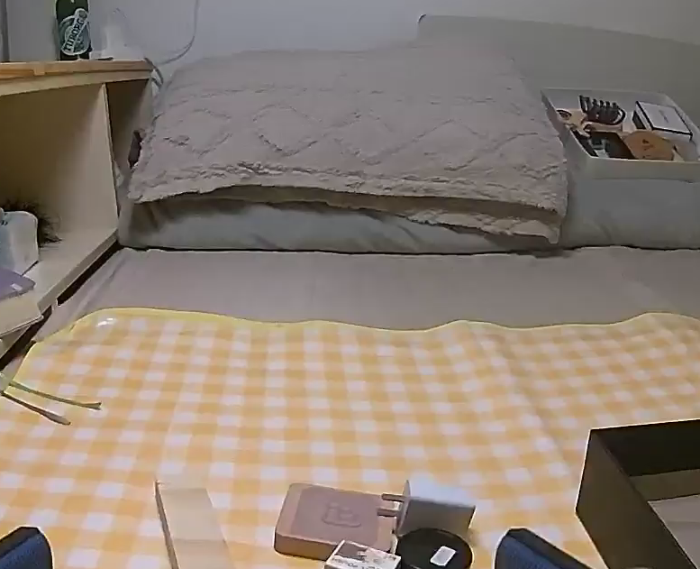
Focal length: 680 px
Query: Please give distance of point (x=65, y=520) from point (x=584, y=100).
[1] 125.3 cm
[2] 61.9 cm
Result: [1]
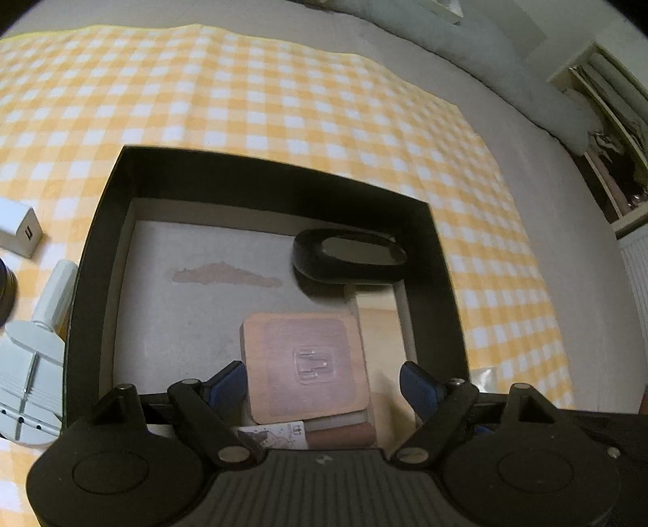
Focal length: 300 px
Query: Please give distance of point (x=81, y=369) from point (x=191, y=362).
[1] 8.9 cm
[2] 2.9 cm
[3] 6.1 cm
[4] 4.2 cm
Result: [3]
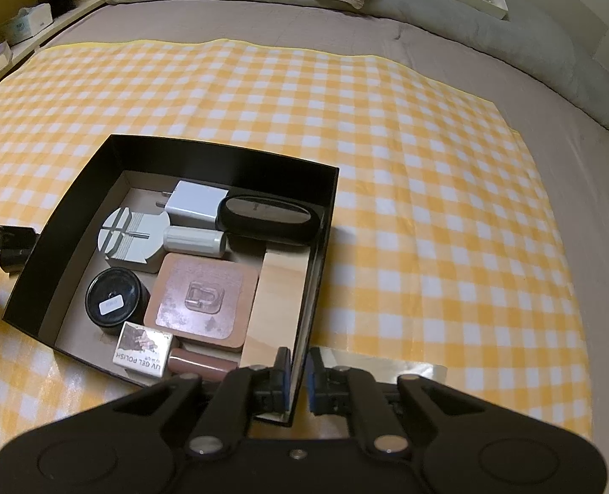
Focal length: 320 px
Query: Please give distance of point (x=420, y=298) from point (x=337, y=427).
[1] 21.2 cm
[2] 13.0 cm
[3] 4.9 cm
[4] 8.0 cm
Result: [2]
